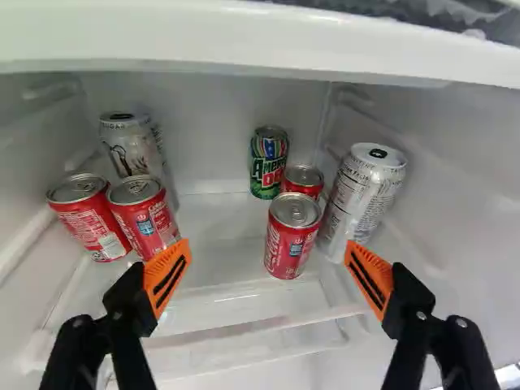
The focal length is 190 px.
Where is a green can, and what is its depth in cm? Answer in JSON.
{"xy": [270, 141], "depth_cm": 30.4}
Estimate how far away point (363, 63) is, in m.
0.072
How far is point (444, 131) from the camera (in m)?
0.168
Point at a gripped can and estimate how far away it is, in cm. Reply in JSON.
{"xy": [78, 201], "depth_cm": 19.2}
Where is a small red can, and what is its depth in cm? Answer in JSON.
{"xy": [140, 209], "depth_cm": 20.0}
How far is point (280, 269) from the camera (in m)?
0.234
